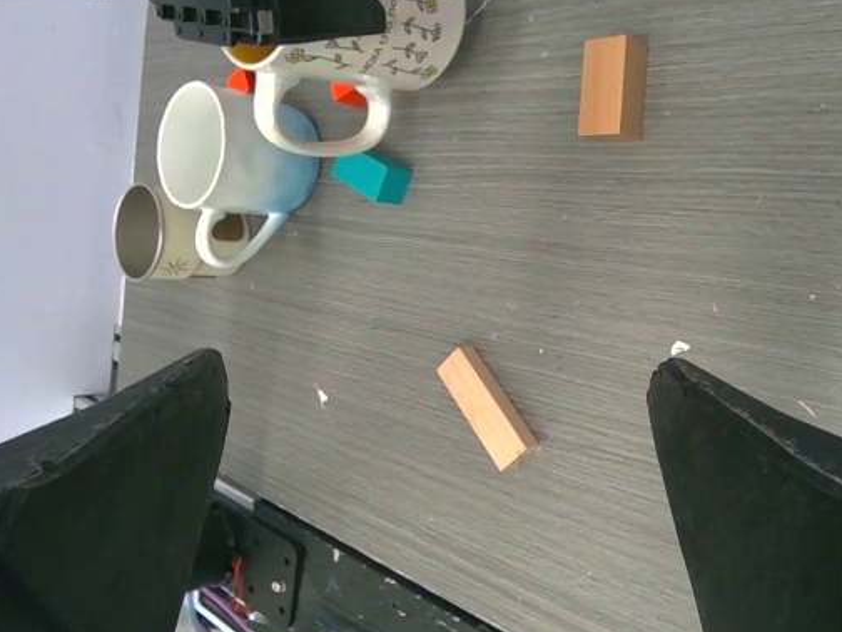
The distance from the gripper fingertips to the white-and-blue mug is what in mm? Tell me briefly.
About 377mm from the white-and-blue mug.
